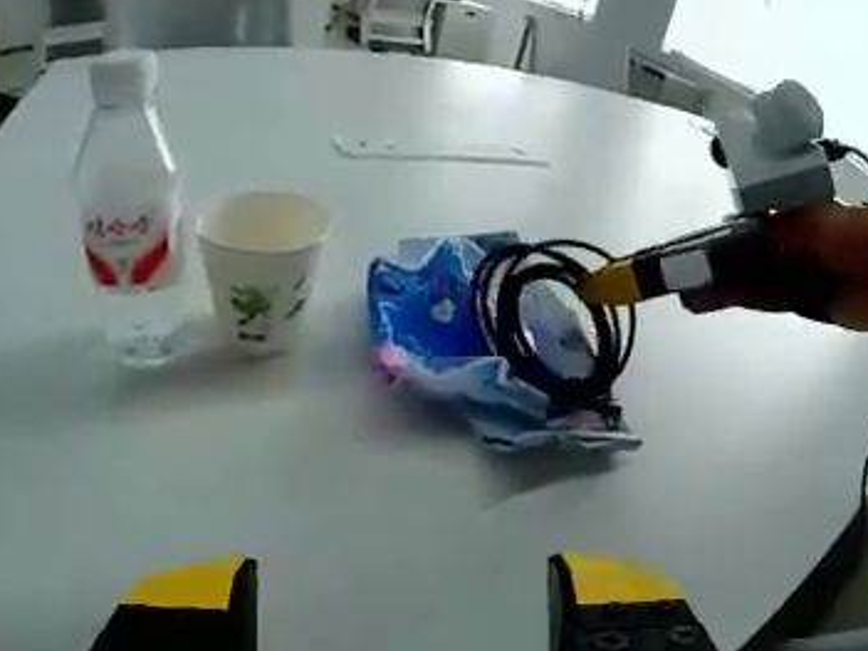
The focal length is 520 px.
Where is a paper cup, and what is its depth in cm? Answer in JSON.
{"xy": [260, 263], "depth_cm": 25.6}
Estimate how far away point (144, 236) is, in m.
0.223
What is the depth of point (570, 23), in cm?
300.7
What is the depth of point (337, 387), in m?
0.300
